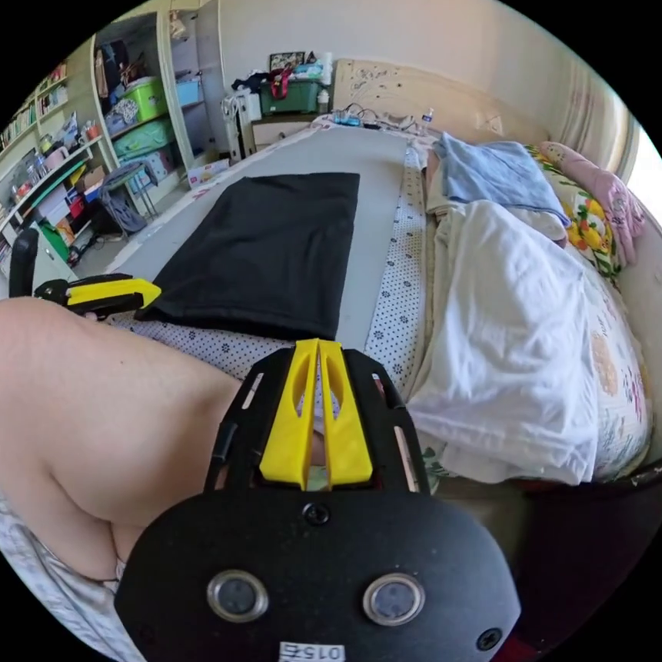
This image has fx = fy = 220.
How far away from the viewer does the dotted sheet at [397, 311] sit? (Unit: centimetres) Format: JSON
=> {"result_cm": 46}
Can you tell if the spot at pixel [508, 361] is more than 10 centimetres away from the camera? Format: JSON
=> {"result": true}
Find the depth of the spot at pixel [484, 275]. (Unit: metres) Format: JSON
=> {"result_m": 0.40}
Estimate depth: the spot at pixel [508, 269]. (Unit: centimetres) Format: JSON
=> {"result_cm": 37}
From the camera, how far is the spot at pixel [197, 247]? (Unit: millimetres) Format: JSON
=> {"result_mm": 486}
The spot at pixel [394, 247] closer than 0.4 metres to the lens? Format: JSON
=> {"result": false}
